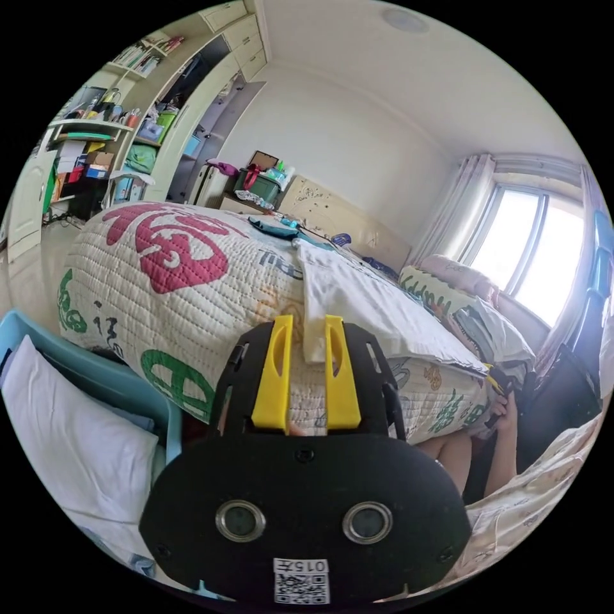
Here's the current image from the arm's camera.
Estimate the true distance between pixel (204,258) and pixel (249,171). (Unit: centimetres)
That's roughly 435.0cm.
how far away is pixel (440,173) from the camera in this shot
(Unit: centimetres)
362.5cm.
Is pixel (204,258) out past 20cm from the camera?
Yep
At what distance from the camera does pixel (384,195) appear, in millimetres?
4123mm or so.
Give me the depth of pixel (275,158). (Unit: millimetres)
3573mm from the camera.
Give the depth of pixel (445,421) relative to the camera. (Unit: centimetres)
Close to 60.4cm.
